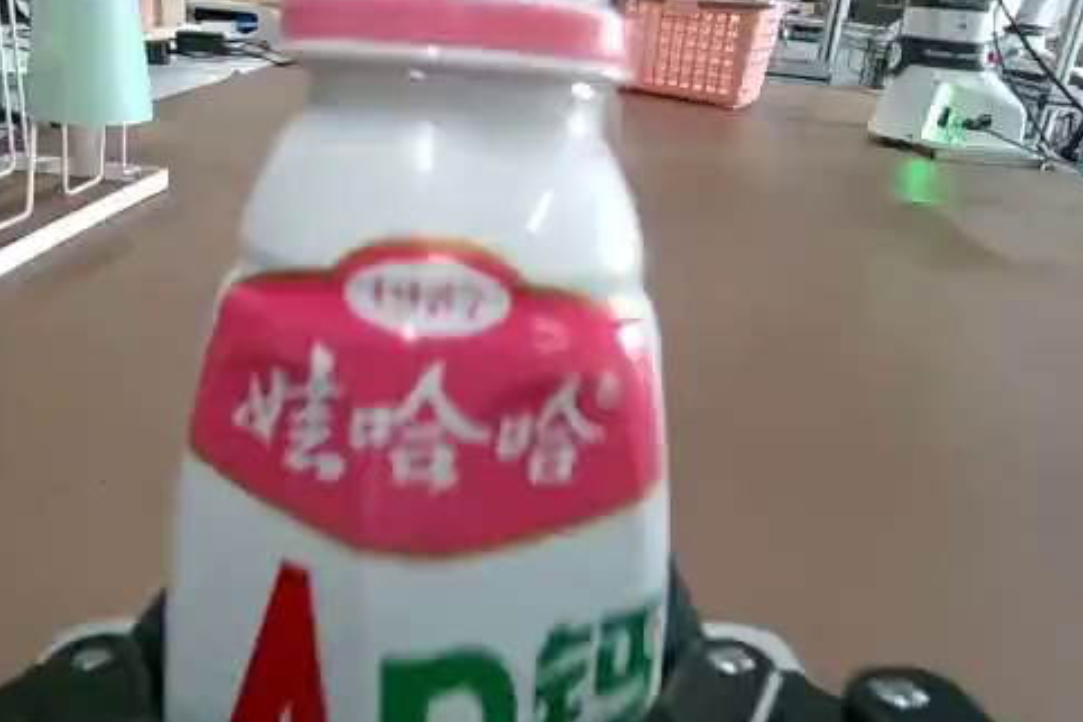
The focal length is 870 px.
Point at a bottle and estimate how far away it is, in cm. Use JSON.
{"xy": [438, 377], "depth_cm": 7.5}
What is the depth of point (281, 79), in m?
1.275
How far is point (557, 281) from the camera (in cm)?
8.1
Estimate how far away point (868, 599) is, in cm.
29.6
